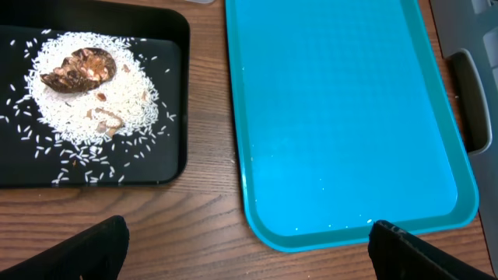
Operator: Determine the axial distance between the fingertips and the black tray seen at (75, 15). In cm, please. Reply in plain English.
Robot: Along the gripper's pointing direction, the black tray seen at (75, 15) lies ahead of the fingertips by 21.8 centimetres.
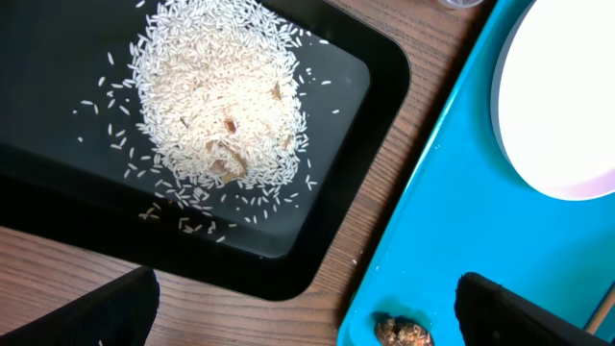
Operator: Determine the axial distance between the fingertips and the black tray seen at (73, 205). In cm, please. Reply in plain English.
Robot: Along the gripper's pointing direction, the black tray seen at (73, 205) lies ahead of the fingertips by 10.5 centimetres.
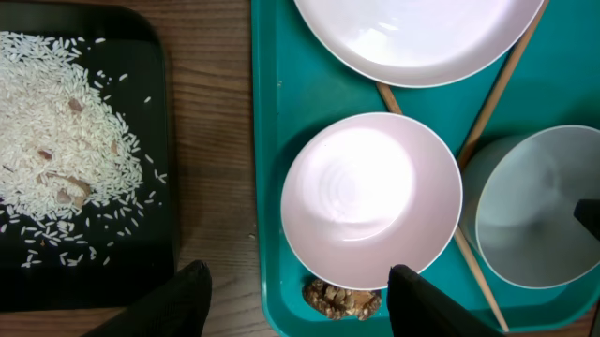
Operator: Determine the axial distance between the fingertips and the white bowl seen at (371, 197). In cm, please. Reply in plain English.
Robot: Along the gripper's pointing direction, the white bowl seen at (371, 197) lies ahead of the fingertips by 12.6 centimetres.
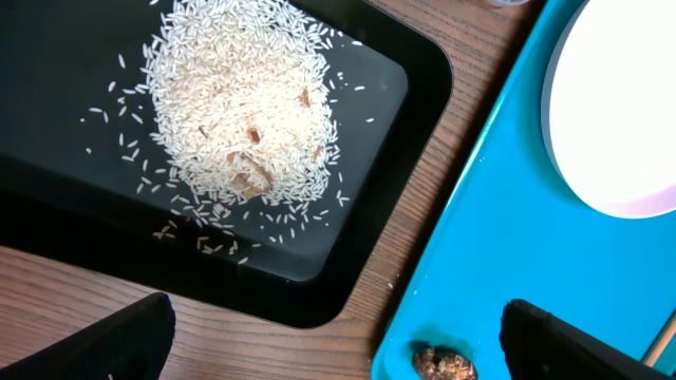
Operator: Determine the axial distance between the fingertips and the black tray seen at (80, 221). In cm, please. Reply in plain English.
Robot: Along the gripper's pointing direction, the black tray seen at (80, 221) lies ahead of the fingertips by 10.6 centimetres.
